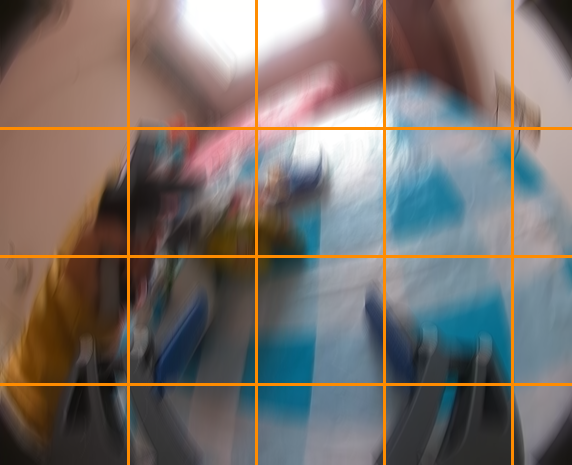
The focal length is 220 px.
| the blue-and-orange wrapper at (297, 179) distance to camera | 8.7 inches |
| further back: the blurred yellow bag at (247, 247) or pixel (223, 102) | pixel (223, 102) |
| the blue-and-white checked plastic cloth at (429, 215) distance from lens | 5.0 inches |
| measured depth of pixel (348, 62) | 66.4 inches |
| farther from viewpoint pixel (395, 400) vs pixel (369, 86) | pixel (369, 86) |
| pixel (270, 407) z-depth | 4.2 inches |
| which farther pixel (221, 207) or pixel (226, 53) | pixel (226, 53) |
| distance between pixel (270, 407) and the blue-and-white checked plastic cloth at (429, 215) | 6.5 inches |
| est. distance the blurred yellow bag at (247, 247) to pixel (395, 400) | 5.7 inches |
